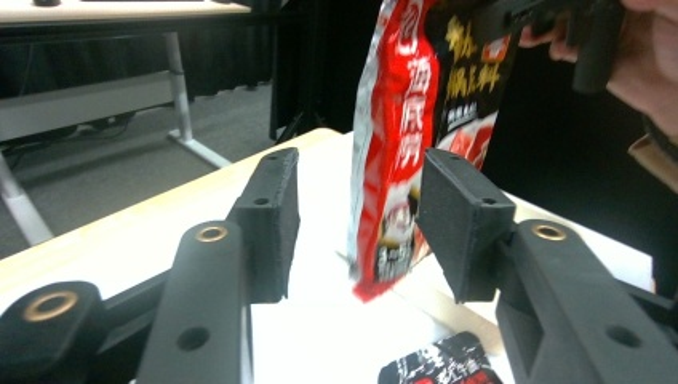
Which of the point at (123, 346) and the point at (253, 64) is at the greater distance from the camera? The point at (253, 64).
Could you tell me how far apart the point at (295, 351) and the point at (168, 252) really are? 7.4 in.
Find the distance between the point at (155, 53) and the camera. 75.9 in.
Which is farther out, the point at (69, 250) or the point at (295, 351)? The point at (69, 250).
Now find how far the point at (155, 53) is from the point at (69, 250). 74.4 in.
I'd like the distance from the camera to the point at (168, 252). 15.4 in.
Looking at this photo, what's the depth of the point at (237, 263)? 2.5 in.
